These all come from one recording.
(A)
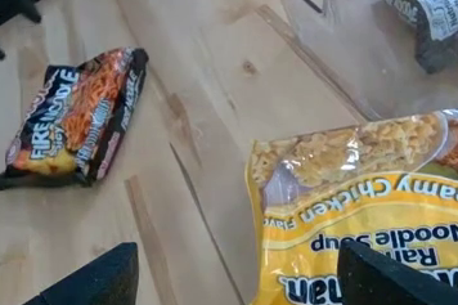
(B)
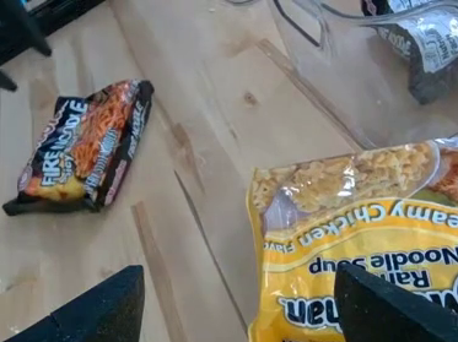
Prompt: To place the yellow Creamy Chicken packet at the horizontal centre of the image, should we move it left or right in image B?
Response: Left

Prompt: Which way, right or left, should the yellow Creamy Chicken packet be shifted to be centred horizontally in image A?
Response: Left

